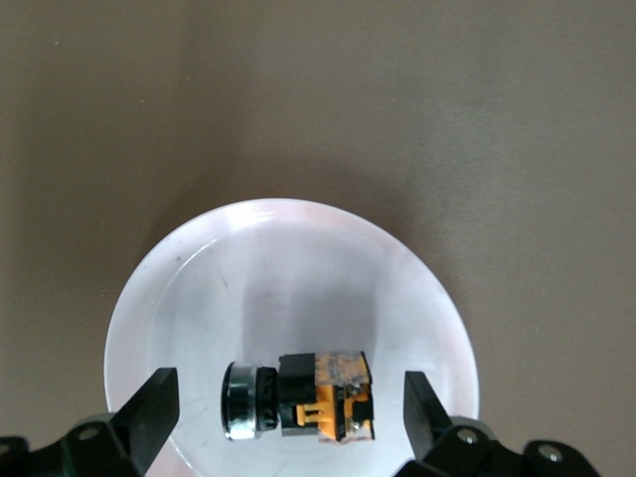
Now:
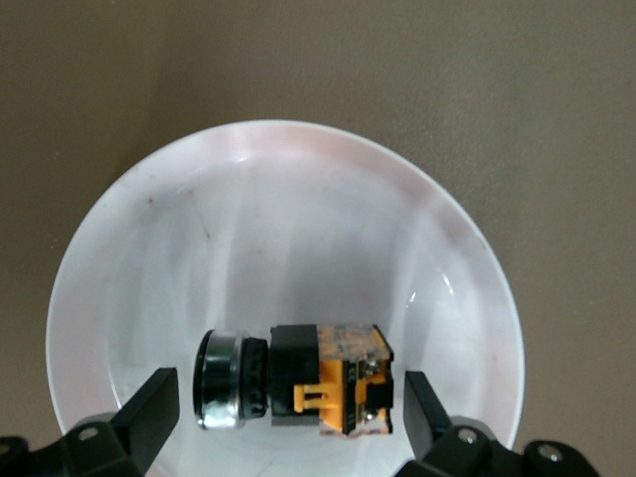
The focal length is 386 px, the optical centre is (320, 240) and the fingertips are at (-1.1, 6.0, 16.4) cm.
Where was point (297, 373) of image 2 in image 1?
[299, 395]
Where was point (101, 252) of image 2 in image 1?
[143, 302]
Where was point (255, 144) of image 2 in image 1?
[260, 214]
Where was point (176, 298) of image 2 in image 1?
[203, 334]
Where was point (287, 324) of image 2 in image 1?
[292, 353]
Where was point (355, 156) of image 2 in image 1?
[337, 222]
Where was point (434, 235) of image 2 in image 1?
[403, 281]
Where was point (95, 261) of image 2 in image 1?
[138, 309]
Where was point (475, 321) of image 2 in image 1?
[440, 346]
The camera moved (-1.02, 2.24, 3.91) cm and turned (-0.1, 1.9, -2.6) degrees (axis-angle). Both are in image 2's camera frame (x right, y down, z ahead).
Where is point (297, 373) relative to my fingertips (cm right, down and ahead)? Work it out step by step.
In image 1: (299, 395)
Lens distortion: small
Without the rotation = (299, 395) rotated by (0.1, -1.9, 2.6) degrees = (279, 393)
Parallax in y = 393 - 373 = 20 px
Pixels from centre = 393 - 240 = 153 px
Depth = (focal length * move down - pixels from centre * move ahead) / parallax = (386 * 2.24 - 153 * 3.91) / 20 = (864.64 - 598.23) / 20 = 266.41 / 20 = 13.3 cm
Right of the camera = (x - centre x) * depth / focal length = (297 - 320) * 13.3 / 386 = -0.8 cm
Down from the camera = (y - centre y) * depth / focal length = (373 - 240) * 13.3 / 386 = 4.6 cm
From the fingertips = (right, down, depth) - fingertips = (-0.8, 4.6, 13.3) - (-1.1, 6.0, 16.4) = (0.3, -1.4, -3.1) cm
Would the fingertips close on that exact spot? maybe
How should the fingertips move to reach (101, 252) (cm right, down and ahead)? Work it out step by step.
In image 1: (143, 302)
Lens distortion: small
Without the rotation = (143, 302) rotated by (0.1, -1.9, 2.6) degrees = (125, 294)
Parallax in y = 294 - 252 = 42 px
Pixels from centre = 294 - 240 = 54 px
Depth = (focal length * move down - pixels from centre * move ahead) / parallax = (386 * 2.24 - 54 * 3.91) / 42 = (864.64 - 211.14) / 42 = 653.5 / 42 = 15.6 cm
Right of the camera = (x - centre x) * depth / focal length = (101 - 320) * 15.6 / 386 = -8.9 cm
Down from the camera = (y - centre y) * depth / focal length = (252 - 240) * 15.6 / 386 = 0.5 cm
From the fingertips = (right, down, depth) - fingertips = (-8.9, 0.5, 15.6) - (-1.1, 6.0, 16.4) = (-7.8, -5.5, -0.8) cm
Would the fingertips close on that exact spot? no
